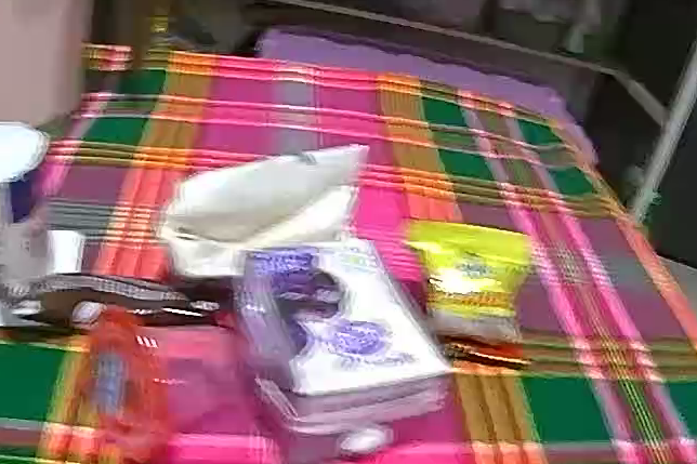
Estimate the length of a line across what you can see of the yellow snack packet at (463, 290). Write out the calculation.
Real span: about 4.9 cm
Edges: (455, 342), (474, 225)
Span in the image = sqrt((474 - 455)^2 + (342 - 225)^2) = 119 px
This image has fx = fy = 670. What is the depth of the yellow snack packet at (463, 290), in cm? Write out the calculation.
Depth = focal length * real span / span in the image = 670 * 4.9 / 119 = 27.6 cm
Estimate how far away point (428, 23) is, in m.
1.092
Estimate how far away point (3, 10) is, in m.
0.280
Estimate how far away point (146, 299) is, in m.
0.238
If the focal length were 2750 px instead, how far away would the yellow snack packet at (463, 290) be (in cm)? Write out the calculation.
Depth = focal length * real span / span in the image = 2750 * 4.9 / 119 = 113.2 cm
